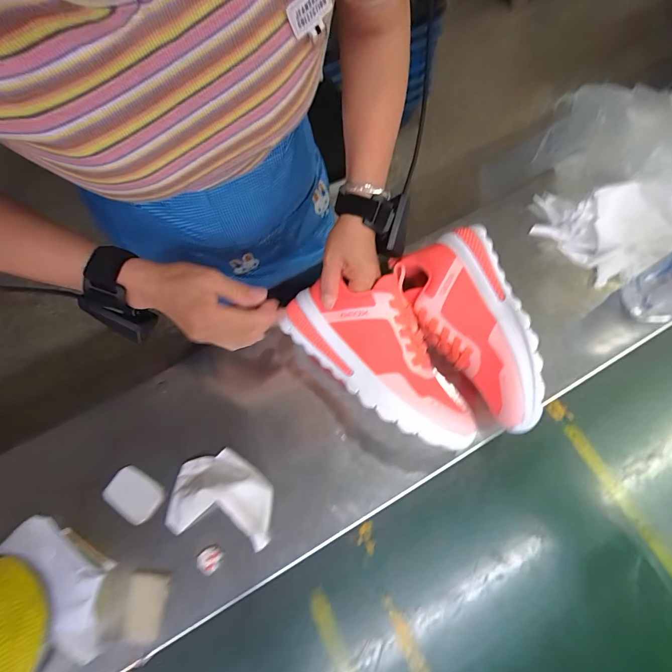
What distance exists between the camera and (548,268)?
49.8cm

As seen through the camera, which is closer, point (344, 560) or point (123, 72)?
point (123, 72)

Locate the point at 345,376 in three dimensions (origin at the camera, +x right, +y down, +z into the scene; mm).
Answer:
(9, 40, 351)

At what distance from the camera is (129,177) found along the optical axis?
0.811ft

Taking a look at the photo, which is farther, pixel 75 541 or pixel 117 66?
pixel 75 541

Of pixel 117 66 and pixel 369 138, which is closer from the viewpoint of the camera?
pixel 117 66

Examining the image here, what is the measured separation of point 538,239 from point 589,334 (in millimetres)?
150

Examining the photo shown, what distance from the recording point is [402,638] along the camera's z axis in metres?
0.357

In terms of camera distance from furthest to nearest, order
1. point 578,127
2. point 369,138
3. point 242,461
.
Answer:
point 578,127 > point 242,461 > point 369,138

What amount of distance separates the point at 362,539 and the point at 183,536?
194 millimetres

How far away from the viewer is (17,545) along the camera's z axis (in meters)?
0.367

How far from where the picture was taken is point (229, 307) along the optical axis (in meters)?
0.329

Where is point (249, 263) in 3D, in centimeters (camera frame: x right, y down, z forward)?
(-13.5, -11.4, 55.2)

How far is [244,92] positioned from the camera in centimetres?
23.1

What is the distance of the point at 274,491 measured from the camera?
0.387 m

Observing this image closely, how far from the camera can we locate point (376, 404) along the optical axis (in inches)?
12.94

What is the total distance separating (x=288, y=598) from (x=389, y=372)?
0.266 meters

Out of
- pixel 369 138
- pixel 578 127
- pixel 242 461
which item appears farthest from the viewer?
pixel 578 127

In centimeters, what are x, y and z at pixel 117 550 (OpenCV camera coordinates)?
(-23.5, 23.0, 37.7)

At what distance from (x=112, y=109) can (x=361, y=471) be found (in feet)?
1.220

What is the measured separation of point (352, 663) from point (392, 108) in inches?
21.78

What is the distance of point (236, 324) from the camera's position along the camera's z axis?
0.331 metres

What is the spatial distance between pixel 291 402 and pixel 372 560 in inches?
7.63
